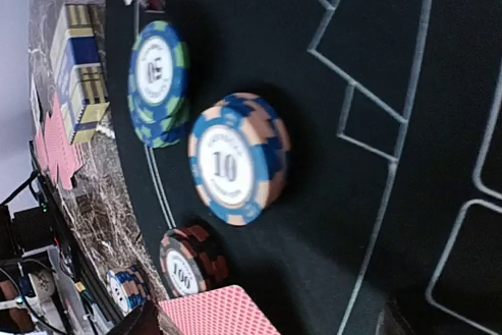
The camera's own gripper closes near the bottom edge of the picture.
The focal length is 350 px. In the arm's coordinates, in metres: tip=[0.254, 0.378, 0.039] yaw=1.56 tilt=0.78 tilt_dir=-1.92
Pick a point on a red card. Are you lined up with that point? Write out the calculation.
Red card: pixel (224, 325)
Where the gripper would land if lowered vertically: (320, 289)
Gap right in the image ≈ -0.041 m
Gap up in the image ≈ -0.034 m
Image right, in the arm's axes = (cos(yaw), sin(yaw)) = (cos(1.56), sin(1.56)) = (0.011, 1.000)
Image up, in the arm's axes = (-sin(yaw), cos(yaw)) = (-1.000, 0.011)
Move = gap right × image right + gap up × image up = -0.041 × (0.011, 1.000) + (-0.034) × (-1.000, 0.011) = (0.034, -0.041) m
Target = tip + move = (0.254, 0.378) + (0.034, -0.041) = (0.288, 0.337) m
Length of the move = √(0.034² + (-0.041)²) = 0.053 m
Lined up (within 0.02 m)? 0.053 ≥ 0.02, so no
